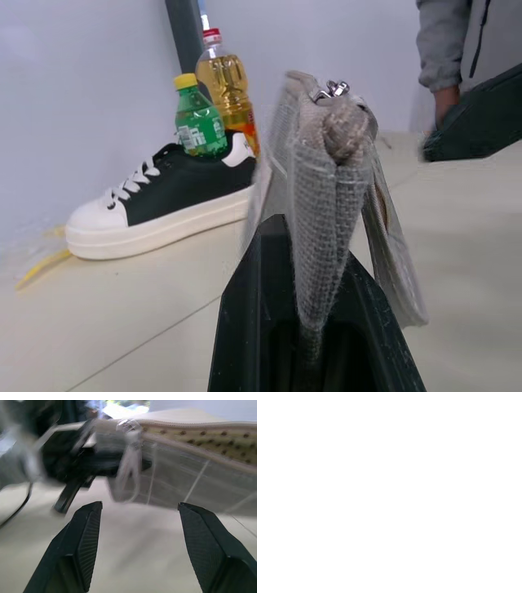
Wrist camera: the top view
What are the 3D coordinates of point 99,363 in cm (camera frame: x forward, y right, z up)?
(23.9, -12.0, -12.5)

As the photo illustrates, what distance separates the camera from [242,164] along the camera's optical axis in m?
0.425

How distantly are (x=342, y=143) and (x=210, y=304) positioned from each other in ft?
0.813

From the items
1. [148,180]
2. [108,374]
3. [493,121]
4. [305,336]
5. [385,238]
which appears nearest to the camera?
[305,336]

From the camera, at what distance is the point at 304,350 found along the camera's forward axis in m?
0.058

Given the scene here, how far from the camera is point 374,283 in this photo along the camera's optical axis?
6.6cm

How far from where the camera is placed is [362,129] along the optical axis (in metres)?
0.062

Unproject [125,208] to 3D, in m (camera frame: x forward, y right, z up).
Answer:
(0.390, -0.163, -0.014)

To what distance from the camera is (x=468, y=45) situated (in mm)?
735

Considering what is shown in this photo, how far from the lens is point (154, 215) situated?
39.2 centimetres

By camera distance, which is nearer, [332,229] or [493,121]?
[332,229]

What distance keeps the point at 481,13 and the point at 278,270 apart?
878mm

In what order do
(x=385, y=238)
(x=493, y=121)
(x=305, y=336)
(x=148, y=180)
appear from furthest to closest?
(x=148, y=180) → (x=493, y=121) → (x=385, y=238) → (x=305, y=336)

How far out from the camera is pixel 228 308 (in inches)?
2.43

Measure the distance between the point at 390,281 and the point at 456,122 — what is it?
0.072 metres

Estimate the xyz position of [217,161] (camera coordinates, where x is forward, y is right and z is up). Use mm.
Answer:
(411, -54, 46)

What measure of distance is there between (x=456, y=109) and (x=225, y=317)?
0.398 ft

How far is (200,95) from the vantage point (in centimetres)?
41.8

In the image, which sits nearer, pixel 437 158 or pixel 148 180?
pixel 437 158

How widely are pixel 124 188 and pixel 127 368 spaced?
9.22 inches

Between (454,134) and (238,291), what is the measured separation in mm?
110

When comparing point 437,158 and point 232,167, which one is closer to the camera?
point 437,158

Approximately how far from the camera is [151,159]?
0.420 m
